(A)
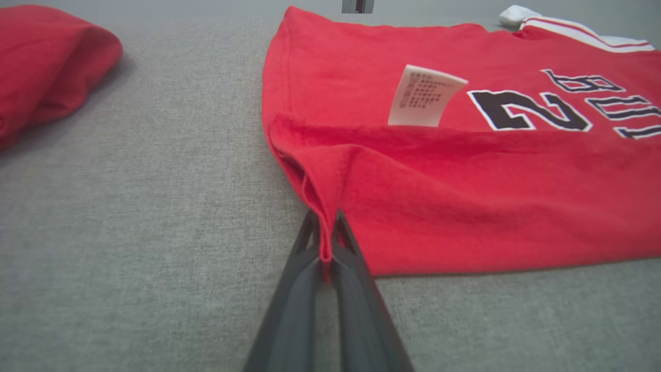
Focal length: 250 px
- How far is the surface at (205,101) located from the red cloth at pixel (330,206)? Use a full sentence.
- A straight line from the surface at (205,101) to the red cloth at pixel (330,206) would be 12 cm long.
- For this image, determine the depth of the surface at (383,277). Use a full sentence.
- From the lens, the surface at (383,277) is about 11 cm away.
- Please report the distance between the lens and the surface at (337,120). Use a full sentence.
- The surface at (337,120) sits 15 cm from the camera.
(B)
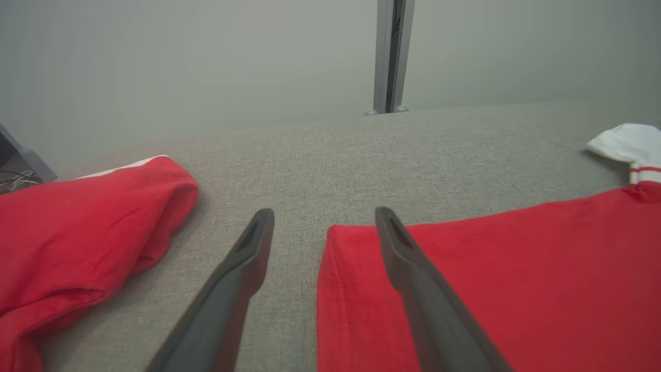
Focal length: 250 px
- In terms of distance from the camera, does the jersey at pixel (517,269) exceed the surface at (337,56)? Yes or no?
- No
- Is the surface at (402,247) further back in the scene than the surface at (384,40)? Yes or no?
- No
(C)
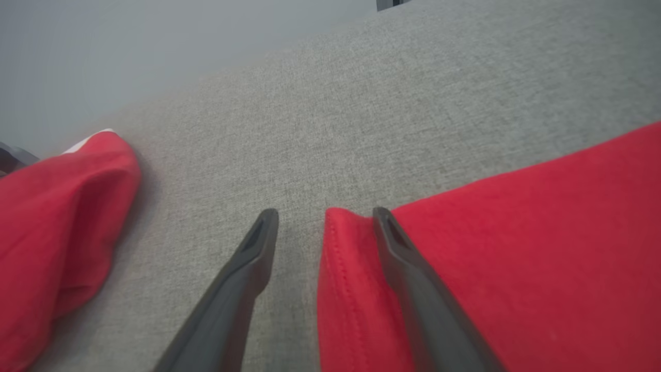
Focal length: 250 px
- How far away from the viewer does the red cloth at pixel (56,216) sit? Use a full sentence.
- The red cloth at pixel (56,216) appears at a camera distance of 10 cm.
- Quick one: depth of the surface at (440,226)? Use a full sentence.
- The estimated depth of the surface at (440,226) from the camera is 10 cm.
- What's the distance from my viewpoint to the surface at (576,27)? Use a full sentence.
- In camera coordinates, the surface at (576,27) has a depth of 14 cm.
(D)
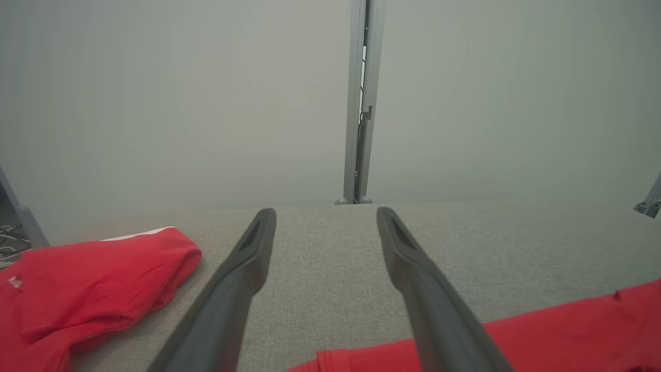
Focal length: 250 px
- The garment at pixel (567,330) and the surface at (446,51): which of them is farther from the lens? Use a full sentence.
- Of the garment at pixel (567,330) and the surface at (446,51), the one farther from the camera is the surface at (446,51).
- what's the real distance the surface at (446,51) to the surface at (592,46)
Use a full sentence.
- The actual distance between the surface at (446,51) and the surface at (592,46) is close to 38 cm.
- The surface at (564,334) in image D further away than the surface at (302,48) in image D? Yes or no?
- No
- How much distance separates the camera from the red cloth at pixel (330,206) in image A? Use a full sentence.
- Along the camera's viewing axis, the red cloth at pixel (330,206) in image A is 10 cm out.
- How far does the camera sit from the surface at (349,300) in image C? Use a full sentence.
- Along the camera's viewing axis, the surface at (349,300) in image C is 9 cm out.
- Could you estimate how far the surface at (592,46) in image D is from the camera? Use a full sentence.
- From the lens, the surface at (592,46) in image D is about 59 cm away.
